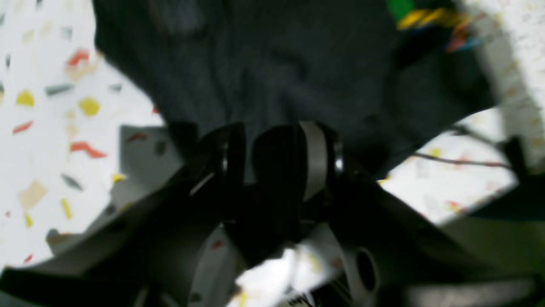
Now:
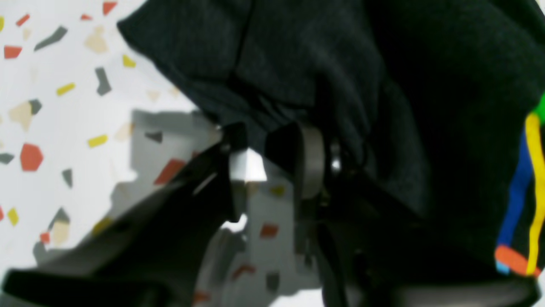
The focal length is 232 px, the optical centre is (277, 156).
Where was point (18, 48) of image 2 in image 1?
out of view
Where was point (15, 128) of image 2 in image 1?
out of view
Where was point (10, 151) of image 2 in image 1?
out of view
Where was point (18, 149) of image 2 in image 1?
out of view
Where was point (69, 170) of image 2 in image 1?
[9, 58]
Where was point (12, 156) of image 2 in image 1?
out of view
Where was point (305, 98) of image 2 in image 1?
[194, 20]
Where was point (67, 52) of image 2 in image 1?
out of view
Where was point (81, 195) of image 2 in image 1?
[17, 77]
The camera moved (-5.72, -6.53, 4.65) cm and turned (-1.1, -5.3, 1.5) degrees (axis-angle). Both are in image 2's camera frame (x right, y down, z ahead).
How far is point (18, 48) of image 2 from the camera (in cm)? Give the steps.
In image 1: out of view, so can't triangulate
Depth by eye ~ 10.6 cm
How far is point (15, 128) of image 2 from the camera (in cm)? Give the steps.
In image 1: out of view, so can't triangulate
Depth by eye ~ 10.4 cm
